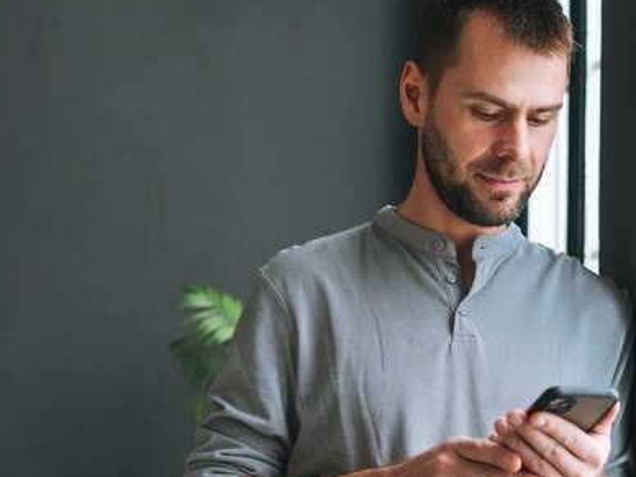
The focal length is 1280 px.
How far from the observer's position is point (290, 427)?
1.76 meters

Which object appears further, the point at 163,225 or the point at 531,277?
the point at 163,225

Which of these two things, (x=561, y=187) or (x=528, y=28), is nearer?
(x=528, y=28)

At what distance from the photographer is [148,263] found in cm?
429

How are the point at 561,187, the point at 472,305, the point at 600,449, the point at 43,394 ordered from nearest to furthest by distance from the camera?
the point at 600,449
the point at 472,305
the point at 561,187
the point at 43,394

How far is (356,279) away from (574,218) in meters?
1.15

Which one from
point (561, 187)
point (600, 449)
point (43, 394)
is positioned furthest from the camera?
point (43, 394)

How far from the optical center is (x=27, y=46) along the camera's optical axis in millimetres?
4303

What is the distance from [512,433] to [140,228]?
119 inches

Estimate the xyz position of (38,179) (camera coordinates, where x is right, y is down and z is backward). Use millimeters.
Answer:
(-914, -193, -4272)

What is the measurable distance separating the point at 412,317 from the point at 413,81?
329 millimetres

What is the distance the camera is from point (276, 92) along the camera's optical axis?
4346 mm

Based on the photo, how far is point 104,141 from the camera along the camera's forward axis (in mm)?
4284

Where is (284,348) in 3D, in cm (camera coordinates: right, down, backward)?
(-5, 15, -174)

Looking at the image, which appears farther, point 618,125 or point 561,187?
point 561,187

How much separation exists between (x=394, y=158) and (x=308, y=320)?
2667 millimetres

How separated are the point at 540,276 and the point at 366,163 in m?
2.60

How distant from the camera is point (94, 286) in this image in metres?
4.27

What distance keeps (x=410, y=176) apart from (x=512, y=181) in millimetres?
2700

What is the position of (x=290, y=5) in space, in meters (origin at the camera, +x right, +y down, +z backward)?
(-0.09, -0.79, -4.37)

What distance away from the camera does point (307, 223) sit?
14.2ft

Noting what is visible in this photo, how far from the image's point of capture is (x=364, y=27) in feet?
14.4

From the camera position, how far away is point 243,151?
4.32 meters
